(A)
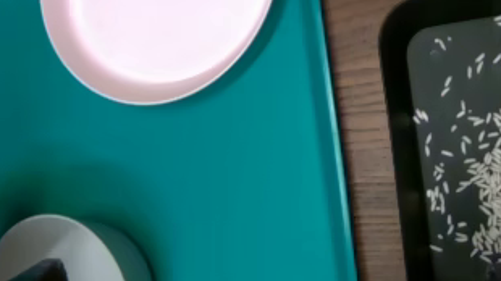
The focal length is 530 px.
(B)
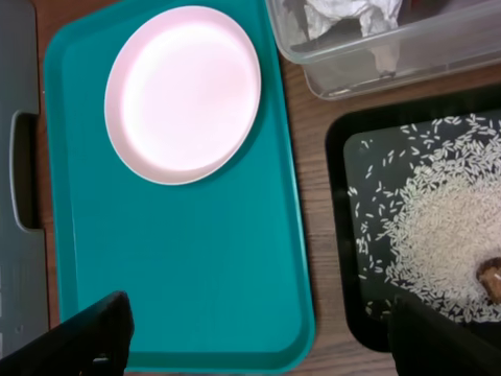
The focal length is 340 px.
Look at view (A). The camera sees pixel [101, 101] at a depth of 38.8 cm.
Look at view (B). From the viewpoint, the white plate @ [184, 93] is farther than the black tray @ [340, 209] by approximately 6.3 cm.
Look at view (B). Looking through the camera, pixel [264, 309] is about 32.5 cm away.
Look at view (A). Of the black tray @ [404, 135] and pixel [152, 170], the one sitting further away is pixel [152, 170].
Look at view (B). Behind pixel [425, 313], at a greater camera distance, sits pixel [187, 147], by 28.5 cm.
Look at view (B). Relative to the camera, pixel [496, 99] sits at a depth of 25.6 cm.
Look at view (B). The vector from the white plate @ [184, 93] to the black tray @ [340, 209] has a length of 20.4 cm.
